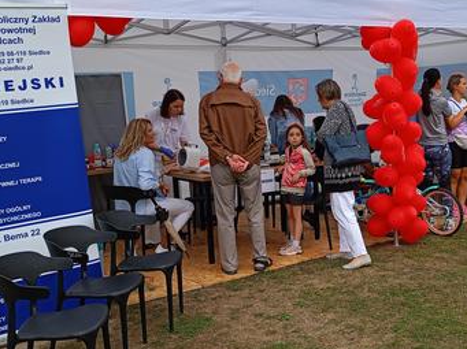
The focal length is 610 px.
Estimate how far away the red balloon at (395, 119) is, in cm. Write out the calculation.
Edges: (385, 106), (406, 127)
Actual span ≈ 24.4 cm
Apparent span = √((406 - 385)² + (127 - 106)²) = 30 px
Distance from the camera = focal length · actual span / apparent span = 610 · 24.4 / 30 = 496.1 cm
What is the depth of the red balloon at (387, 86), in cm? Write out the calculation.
Edges: (375, 88), (402, 88)
Actual span ≈ 22.9 cm
Apparent span = 402 - 375 = 27 px
Distance from the camera = focal length · actual span / apparent span = 610 · 22.9 / 27 = 517.4 cm
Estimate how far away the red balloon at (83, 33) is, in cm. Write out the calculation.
Edges: (80, 16), (80, 47)
Actual span ≈ 20.8 cm
Apparent span = 47 - 16 = 31 px
Distance from the camera = focal length · actual span / apparent span = 610 · 20.8 / 31 = 409.3 cm
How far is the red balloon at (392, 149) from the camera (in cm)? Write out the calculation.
Edges: (392, 134), (392, 164)
Actual span ≈ 25.1 cm
Apparent span = 164 - 134 = 30 px
Distance from the camera = focal length · actual span / apparent span = 610 · 25.1 / 30 = 510.4 cm
